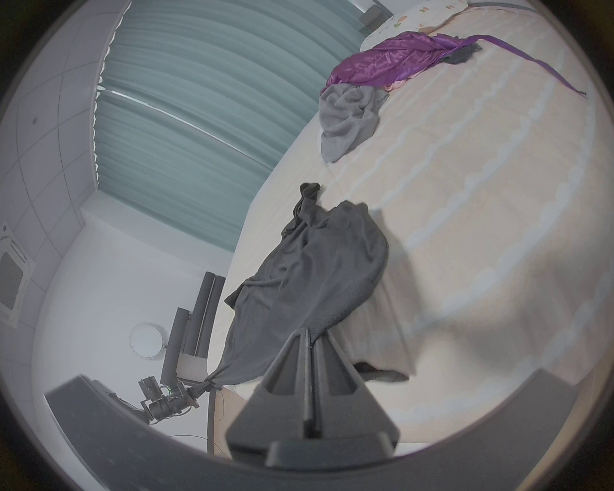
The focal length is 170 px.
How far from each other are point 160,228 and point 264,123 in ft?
7.120

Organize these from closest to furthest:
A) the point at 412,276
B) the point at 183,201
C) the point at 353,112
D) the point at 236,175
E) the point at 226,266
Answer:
1. the point at 412,276
2. the point at 353,112
3. the point at 236,175
4. the point at 183,201
5. the point at 226,266

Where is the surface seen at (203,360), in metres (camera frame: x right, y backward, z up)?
(-1.417, -1.757, -1.569)

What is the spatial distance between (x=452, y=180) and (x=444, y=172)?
16 millimetres

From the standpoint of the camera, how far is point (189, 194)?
1790mm

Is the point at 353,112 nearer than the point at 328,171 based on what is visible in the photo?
Yes

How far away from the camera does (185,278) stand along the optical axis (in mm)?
2067

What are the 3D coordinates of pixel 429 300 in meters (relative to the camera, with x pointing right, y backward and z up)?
(0.110, -0.123, -0.050)

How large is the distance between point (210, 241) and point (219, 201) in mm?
864

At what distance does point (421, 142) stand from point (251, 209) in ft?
4.533

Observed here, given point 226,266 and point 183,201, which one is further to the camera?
point 226,266

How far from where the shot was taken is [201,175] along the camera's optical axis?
1.618 m

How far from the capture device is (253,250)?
0.692m

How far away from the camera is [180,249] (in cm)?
214.3

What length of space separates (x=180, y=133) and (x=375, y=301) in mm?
2081

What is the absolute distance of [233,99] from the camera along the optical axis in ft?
3.532

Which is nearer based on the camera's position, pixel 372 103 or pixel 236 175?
pixel 372 103

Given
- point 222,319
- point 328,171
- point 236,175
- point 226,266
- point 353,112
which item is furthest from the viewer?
point 226,266

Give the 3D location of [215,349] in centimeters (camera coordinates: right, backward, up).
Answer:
(-43.7, -64.8, -49.5)

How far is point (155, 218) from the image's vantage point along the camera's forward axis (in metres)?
1.964

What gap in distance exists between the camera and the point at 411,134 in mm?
207

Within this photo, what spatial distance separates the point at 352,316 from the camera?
18.1cm

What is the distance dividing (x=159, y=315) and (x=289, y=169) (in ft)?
8.027
